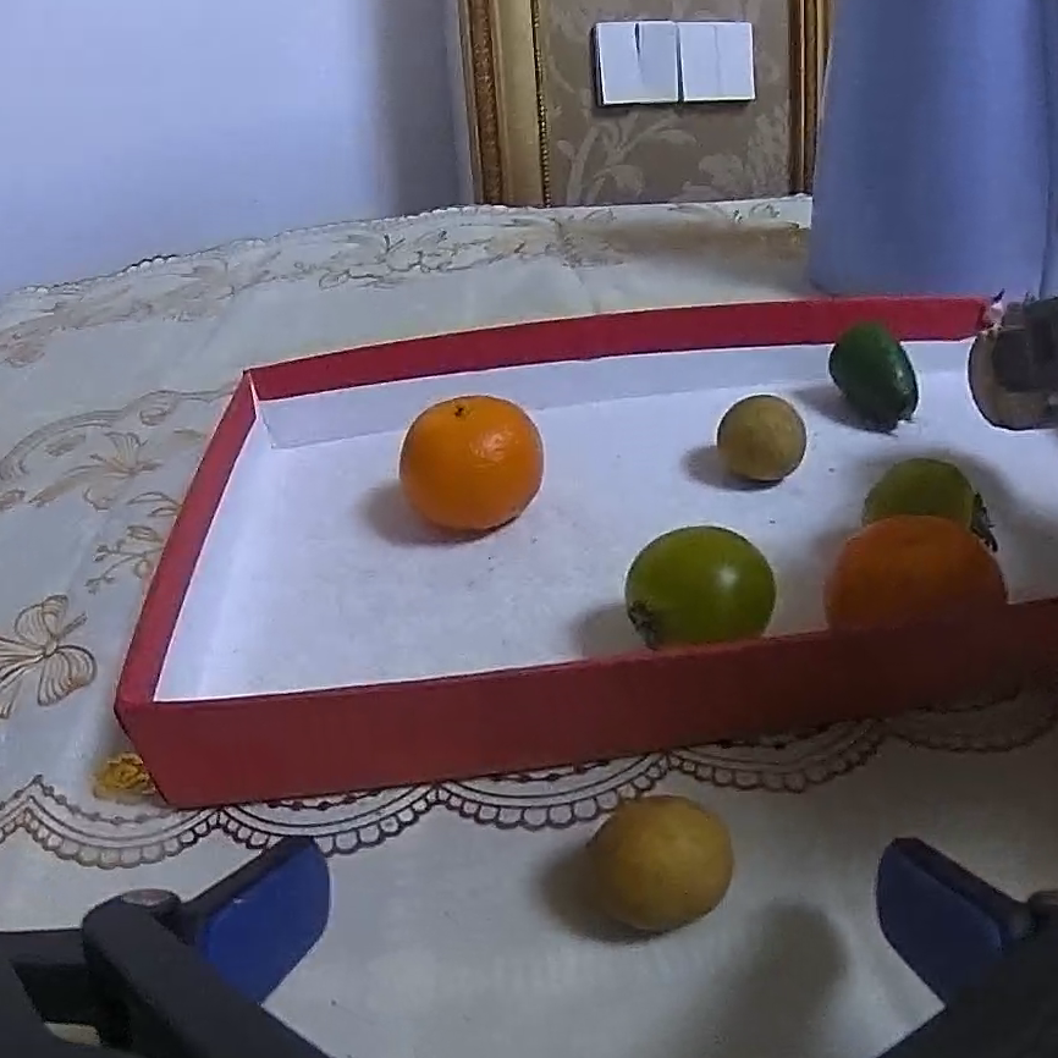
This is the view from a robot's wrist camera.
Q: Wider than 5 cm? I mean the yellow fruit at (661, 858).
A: Nope
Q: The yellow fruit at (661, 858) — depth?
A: 16.2 cm
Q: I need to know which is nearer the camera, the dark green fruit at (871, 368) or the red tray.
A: The red tray
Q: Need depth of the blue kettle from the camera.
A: 38.4 cm
